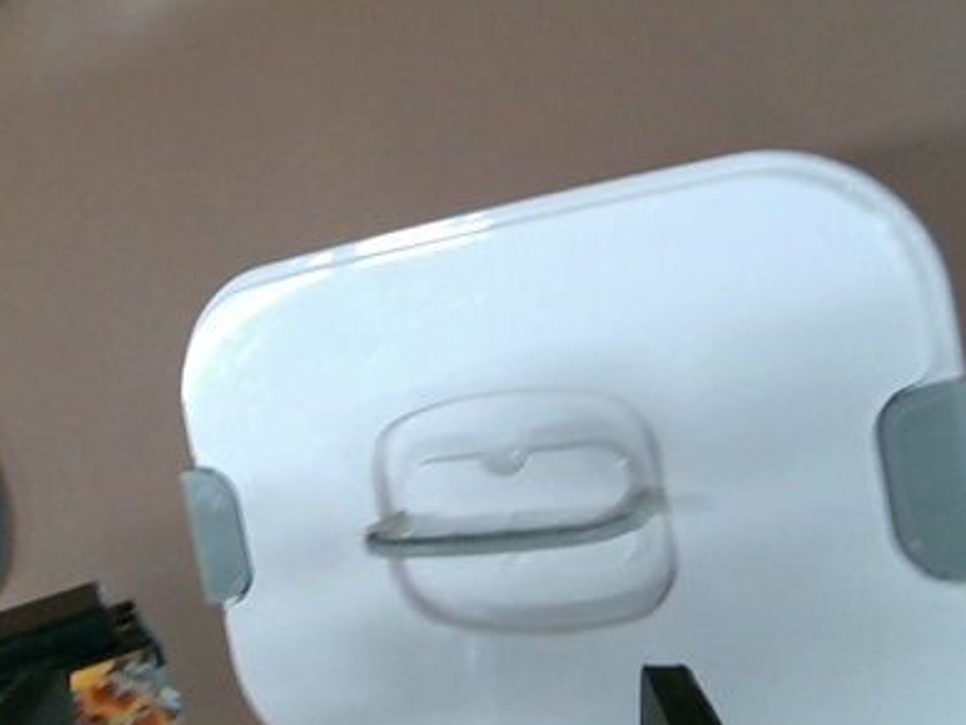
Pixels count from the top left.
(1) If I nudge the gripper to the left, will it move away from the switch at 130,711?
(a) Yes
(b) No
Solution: b
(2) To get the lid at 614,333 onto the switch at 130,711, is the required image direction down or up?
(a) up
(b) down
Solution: b
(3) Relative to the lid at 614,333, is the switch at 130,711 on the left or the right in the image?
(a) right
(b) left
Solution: b
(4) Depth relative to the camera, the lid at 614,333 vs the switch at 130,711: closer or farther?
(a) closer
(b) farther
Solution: b
